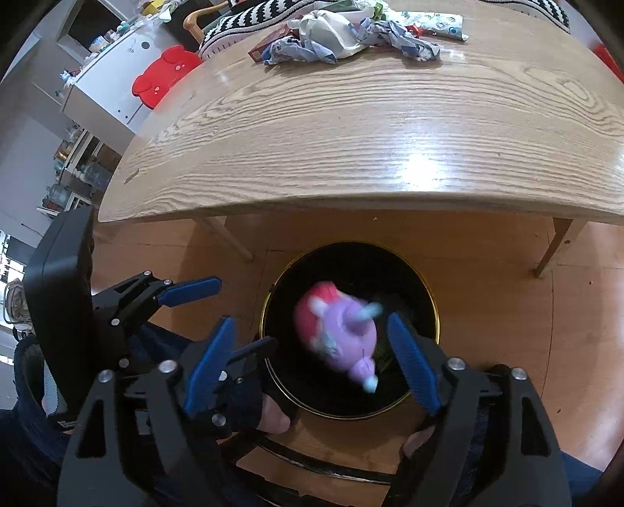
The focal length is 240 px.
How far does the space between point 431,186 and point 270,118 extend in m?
0.154

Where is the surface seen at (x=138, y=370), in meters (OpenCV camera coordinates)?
(-0.101, 0.066, 0.099)

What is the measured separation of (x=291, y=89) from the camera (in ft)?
0.642

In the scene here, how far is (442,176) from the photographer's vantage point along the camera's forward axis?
0.368 feet

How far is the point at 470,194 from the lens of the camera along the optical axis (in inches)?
4.08

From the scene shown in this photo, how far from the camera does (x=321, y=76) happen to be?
0.187 meters

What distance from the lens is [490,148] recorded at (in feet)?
0.342

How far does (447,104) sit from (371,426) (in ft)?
1.921

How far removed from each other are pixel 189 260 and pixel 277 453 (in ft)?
2.378

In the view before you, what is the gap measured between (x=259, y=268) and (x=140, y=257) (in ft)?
2.683

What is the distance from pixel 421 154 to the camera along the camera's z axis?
0.121 metres

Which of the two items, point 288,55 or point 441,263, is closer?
point 288,55

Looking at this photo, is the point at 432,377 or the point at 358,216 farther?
the point at 358,216

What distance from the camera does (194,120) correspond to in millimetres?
269

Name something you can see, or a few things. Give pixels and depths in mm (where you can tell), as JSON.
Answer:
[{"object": "white cabinet", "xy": [109, 78]}, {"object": "wooden table", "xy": [371, 129], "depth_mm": 141}, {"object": "red bear-shaped stool", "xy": [163, 74]}]

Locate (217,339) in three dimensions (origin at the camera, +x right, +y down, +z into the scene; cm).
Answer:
(-4.1, 3.6, 9.3)

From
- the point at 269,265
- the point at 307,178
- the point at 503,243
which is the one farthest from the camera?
the point at 269,265

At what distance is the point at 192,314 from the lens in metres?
0.745
